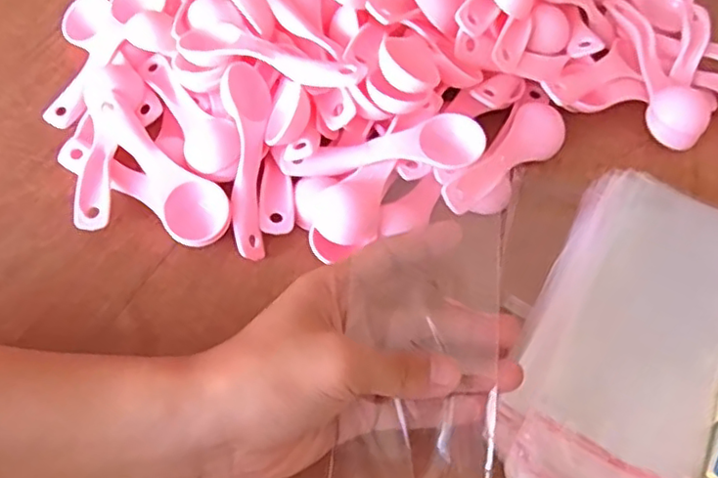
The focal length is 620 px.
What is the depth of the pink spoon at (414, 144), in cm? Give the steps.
Edges: (283, 155), (486, 145)
Actual span parallel to the image plane ≈ 11.8 cm
Apparent span = √((486 - 283)² + (155 - 145)²) = 203 px
Distance = focal length × actual span / apparent span = 620 × 11.8 / 203 = 36.0 cm
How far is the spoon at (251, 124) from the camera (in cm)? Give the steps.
Edges: (242, 61), (258, 260)
Actual span parallel to the image plane ≈ 11.6 cm
Apparent span = √((258 - 242)² + (260 - 61)²) = 200 px
Distance = focal length × actual span / apparent span = 620 × 11.6 / 200 = 36.0 cm
